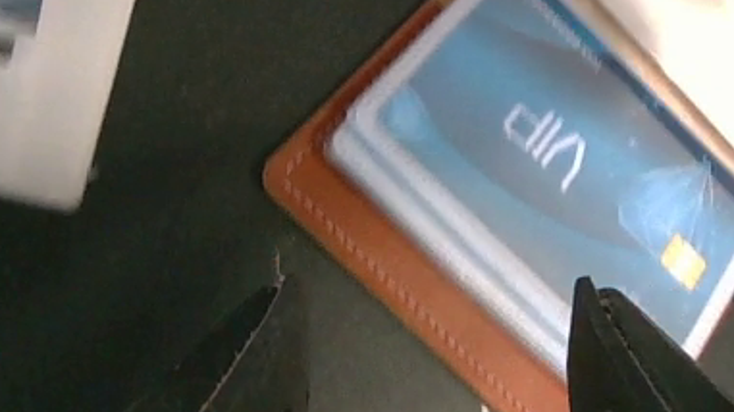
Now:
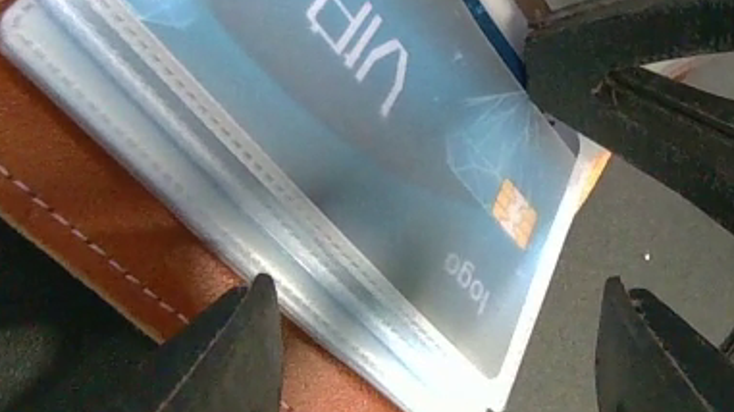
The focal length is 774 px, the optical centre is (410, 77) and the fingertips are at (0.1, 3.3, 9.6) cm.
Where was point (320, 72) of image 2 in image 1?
[514, 162]
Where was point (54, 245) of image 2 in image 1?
[362, 272]
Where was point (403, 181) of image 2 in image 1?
[579, 235]
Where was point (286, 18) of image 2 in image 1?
[488, 128]
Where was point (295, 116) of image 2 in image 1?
[495, 193]
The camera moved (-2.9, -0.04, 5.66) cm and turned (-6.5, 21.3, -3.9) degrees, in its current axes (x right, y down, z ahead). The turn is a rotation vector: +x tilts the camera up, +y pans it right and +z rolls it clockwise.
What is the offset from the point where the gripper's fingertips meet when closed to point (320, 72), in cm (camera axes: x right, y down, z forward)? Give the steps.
In image 1: (514, 162)
Lens distortion: small
With the camera's turn undone = (514, 162) rotated by (6.5, -21.3, 3.9) degrees = (219, 71)
Parallax in x = 219 - 320 = -101 px
Pixels from centre = 219 - 410 = -191 px
Depth = (focal length * move right - pixels from centre * move ahead) / parallax = (774 * (-2.9) - (-191) * 5.66) / (-101) = (-2244.6 - (-1081.06)) / (-101) = -1163.54 / (-101) = 11.5 cm
Right of the camera = (x - centre x) * depth / focal length = (320 - 410) * 11.5 / 774 = -1.3 cm
Down from the camera = (y - centre y) * depth / focal length = (72 - 77) * 11.5 / 774 = -0.1 cm
From the fingertips = (right, down, depth) - fingertips = (-1.3, -0.1, 11.5) - (0.1, 3.3, 9.6) = (-1.4, -3.4, 1.9) cm
Between the fingers? no
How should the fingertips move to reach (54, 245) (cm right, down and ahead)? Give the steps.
In image 1: (362, 272)
Lens distortion: small
With the camera's turn undone = (362, 272) rotated by (6.5, -21.3, 3.9) degrees = (44, 180)
Parallax in y = 180 - 245 = -65 px
Pixels from centre = 180 - 77 = 103 px
Depth = (focal length * move down - pixels from centre * move ahead) / parallax = (774 * (-0.04) - 103 * 5.66) / (-65) = (-30.96 - 582.98) / (-65) = -613.94 / (-65) = 9.4 cm
Right of the camera = (x - centre x) * depth / focal length = (54 - 410) * 9.4 / 774 = -4.3 cm
Down from the camera = (y - centre y) * depth / focal length = (245 - 77) * 9.4 / 774 = 2.0 cm
From the fingertips = (right, down, depth) - fingertips = (-4.3, 2.0, 9.4) - (0.1, 3.3, 9.6) = (-4.4, -1.3, -0.2) cm
Between the fingers? maybe
